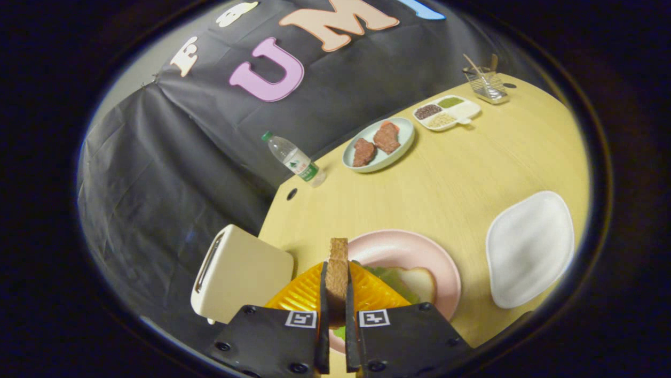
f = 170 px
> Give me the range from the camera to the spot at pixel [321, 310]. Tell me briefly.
The spot at pixel [321, 310] appears at a camera distance of 6.9 centimeters.
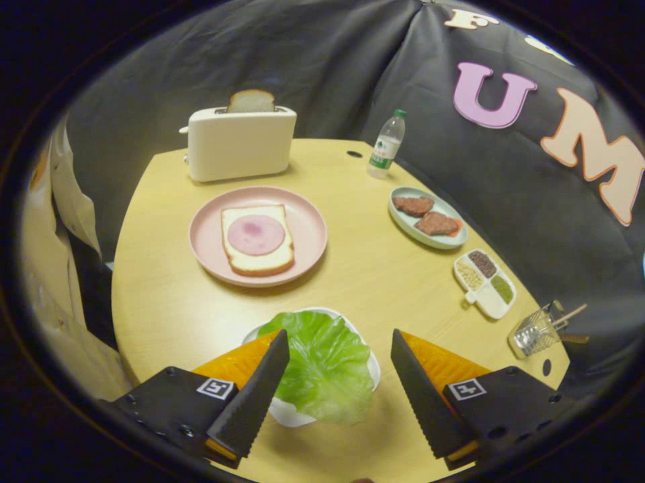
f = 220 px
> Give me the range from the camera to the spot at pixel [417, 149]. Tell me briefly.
The spot at pixel [417, 149] appears at a camera distance of 67.6 centimeters.
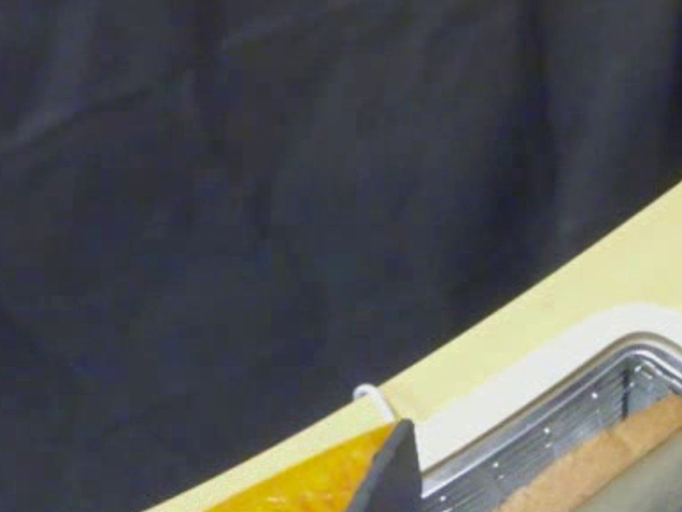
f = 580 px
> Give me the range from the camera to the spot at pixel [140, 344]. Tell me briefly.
The spot at pixel [140, 344] appears at a camera distance of 62.6 centimeters.
